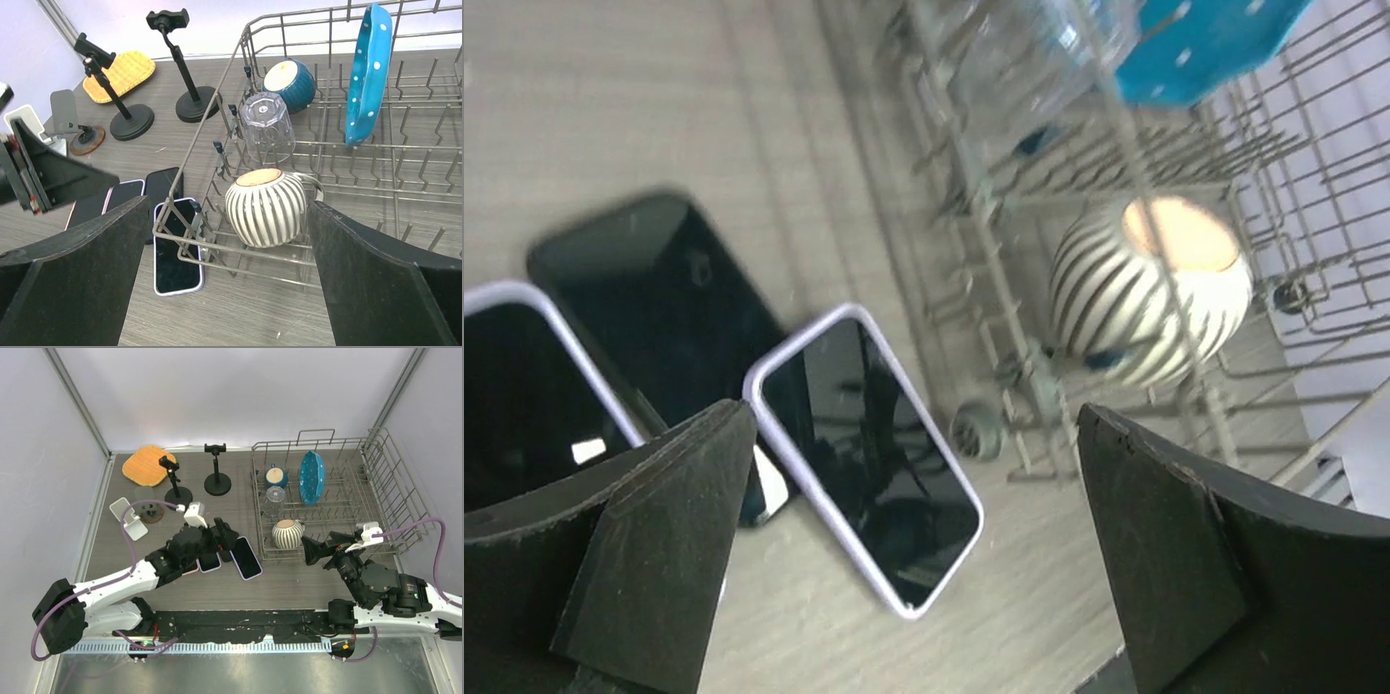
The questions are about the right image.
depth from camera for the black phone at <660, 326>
The distance from the camera to the black phone at <660, 326> is 24.1 cm.
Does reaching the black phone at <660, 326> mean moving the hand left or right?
To reach the black phone at <660, 326>, the hand has to go left.
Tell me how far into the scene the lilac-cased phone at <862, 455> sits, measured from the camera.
Measured from the camera, the lilac-cased phone at <862, 455> is 27.2 cm away.
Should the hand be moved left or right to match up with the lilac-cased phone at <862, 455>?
Measured against the claw, the lilac-cased phone at <862, 455> lies left.
